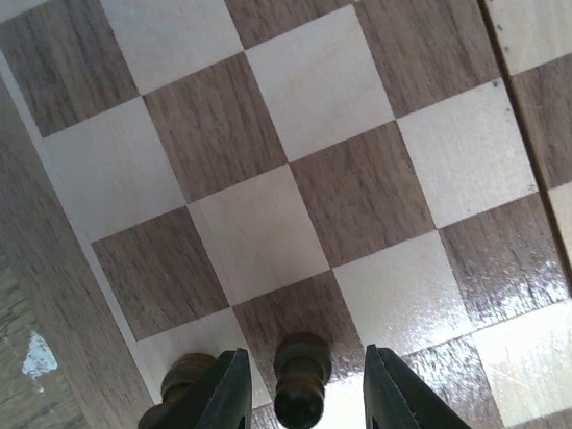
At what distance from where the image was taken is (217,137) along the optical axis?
109mm

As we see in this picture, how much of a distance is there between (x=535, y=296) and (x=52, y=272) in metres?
0.134

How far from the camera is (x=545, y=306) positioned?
0.348 ft

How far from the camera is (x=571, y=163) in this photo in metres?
0.101

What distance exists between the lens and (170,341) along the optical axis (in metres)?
0.117

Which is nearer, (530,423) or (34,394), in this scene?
(530,423)

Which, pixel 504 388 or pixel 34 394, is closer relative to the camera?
pixel 504 388

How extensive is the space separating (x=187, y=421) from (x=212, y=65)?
8.3cm

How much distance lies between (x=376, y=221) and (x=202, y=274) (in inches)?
1.96

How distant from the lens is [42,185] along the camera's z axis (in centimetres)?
11.5

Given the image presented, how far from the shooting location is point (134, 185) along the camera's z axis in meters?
0.113

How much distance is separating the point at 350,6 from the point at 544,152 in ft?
0.203

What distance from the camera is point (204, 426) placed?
0.060m

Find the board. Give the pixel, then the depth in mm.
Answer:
[365,195], 107 mm

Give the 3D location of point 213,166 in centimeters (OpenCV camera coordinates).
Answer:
(-1.9, -1.3, 11.0)

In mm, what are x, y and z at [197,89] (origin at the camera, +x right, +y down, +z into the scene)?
(-23, -33, 108)

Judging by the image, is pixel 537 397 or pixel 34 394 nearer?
pixel 537 397

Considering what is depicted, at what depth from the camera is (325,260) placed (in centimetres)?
11.0
